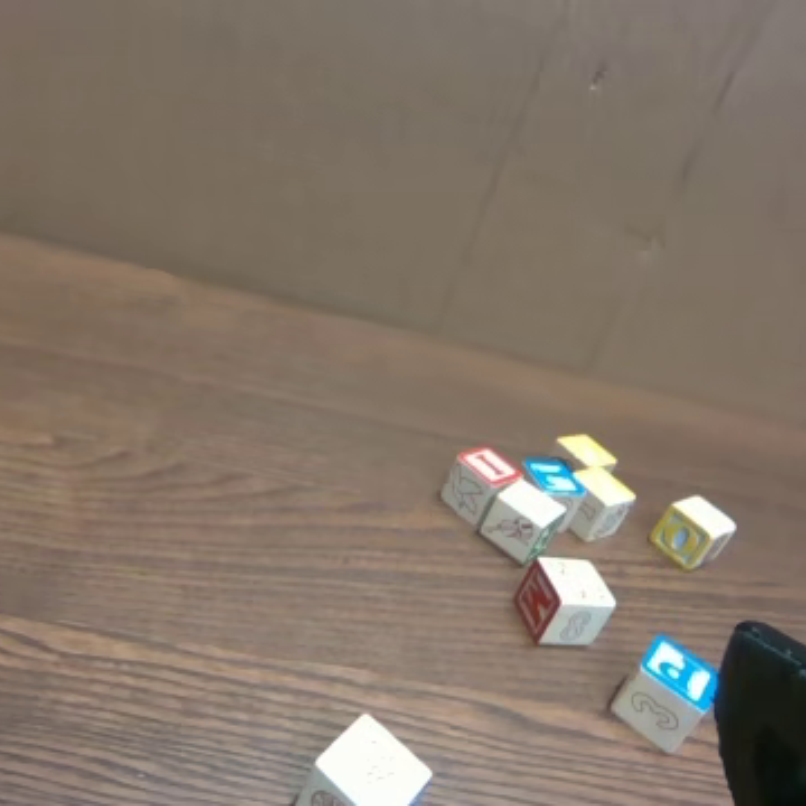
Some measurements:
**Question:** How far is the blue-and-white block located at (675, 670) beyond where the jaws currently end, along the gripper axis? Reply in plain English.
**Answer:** Along the tool axis, the blue-and-white block located at (675, 670) sits beyond the tool tip by 16.0 cm.

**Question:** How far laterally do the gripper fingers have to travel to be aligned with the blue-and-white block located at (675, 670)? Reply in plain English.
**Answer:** The left/right displacement of the blue-and-white block located at (675, 670) relative to the tool tip is 15.0 cm right.

